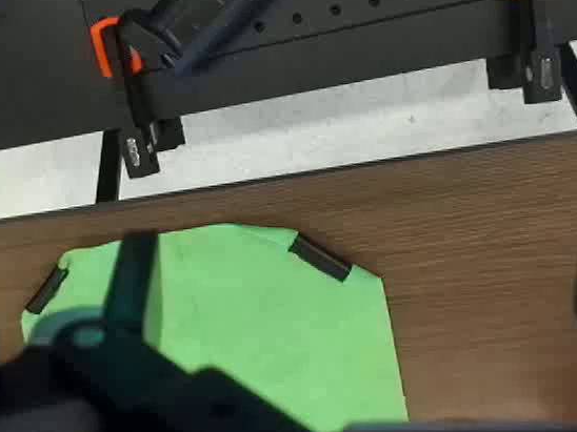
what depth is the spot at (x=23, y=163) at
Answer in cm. The depth is 136.5 cm.
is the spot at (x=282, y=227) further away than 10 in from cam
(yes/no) Yes
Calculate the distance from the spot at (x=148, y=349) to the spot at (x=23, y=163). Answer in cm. Looks like 133.8 cm.
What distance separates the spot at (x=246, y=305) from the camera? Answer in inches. 24.5 in from the camera.
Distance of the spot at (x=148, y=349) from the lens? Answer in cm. 11.2 cm, roughly.
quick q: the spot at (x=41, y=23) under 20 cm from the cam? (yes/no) No
